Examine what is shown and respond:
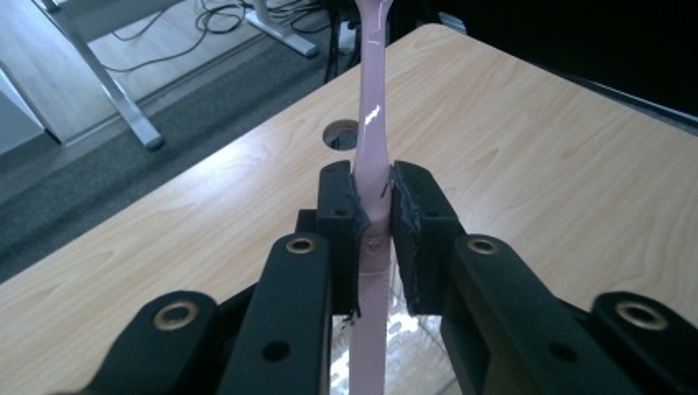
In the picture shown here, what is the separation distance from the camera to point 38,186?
3.920 feet

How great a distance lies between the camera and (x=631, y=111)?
15.23 inches

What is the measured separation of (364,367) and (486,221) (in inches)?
9.86

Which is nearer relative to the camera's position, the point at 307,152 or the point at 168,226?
the point at 168,226

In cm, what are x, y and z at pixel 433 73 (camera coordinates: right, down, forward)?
(10.6, -15.7, 44.8)

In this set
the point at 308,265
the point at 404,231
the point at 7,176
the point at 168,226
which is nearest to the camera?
the point at 308,265

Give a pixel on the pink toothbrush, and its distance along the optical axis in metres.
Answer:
(367, 165), 0.100 metres

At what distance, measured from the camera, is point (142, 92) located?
1.45 meters

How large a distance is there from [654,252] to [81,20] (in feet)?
4.44

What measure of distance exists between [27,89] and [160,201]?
170.7 centimetres

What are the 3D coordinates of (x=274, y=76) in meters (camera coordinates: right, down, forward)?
(-0.306, -0.494, 1.453)

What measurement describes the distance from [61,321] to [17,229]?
3.699 ft

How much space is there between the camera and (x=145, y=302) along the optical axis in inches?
11.94

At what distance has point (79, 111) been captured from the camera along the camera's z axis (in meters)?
1.40

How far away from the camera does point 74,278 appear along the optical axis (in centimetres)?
32.0

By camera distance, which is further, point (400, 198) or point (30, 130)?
point (30, 130)

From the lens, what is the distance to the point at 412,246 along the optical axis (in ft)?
0.28

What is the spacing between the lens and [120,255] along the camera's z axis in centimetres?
33.1
